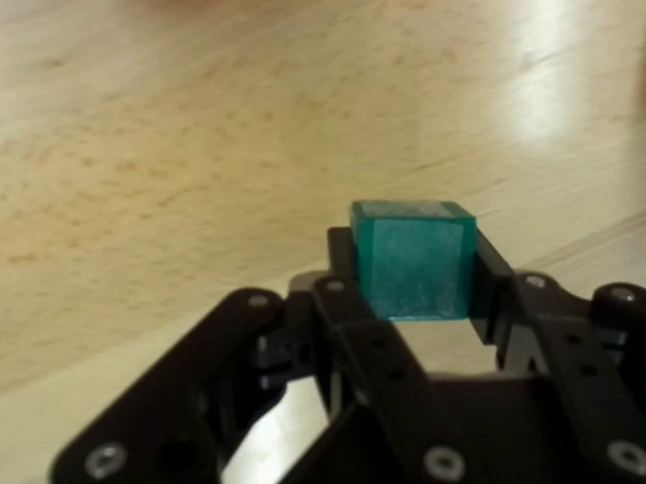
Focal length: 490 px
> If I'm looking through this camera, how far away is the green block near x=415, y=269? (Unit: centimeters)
14.1 centimeters
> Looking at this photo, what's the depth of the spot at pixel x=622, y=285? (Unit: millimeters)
121 millimeters
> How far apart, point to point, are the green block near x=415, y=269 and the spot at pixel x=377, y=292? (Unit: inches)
0.5 inches
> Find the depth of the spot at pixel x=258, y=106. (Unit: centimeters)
18.2 centimeters
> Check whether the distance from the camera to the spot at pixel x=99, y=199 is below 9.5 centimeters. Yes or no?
No
